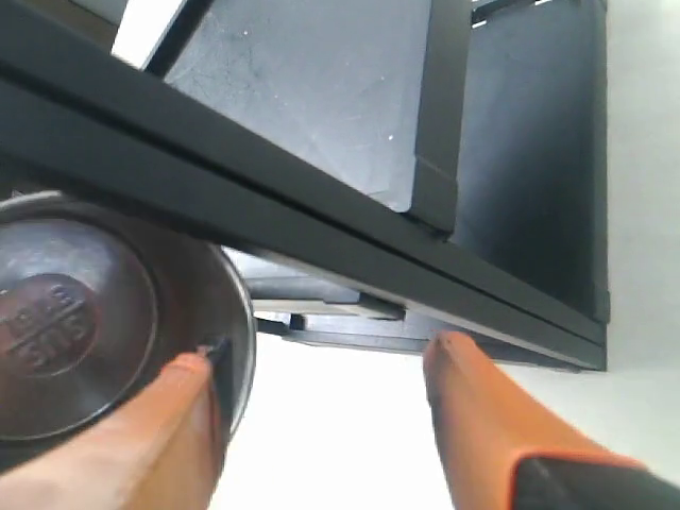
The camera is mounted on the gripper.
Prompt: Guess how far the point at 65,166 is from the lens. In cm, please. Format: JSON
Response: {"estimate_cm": 8.7}

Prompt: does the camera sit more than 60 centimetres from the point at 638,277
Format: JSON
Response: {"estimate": false}

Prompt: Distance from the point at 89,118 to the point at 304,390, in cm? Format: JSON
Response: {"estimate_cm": 33.1}

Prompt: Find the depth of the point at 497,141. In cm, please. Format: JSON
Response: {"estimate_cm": 31.8}

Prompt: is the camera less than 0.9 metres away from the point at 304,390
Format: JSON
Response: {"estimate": true}

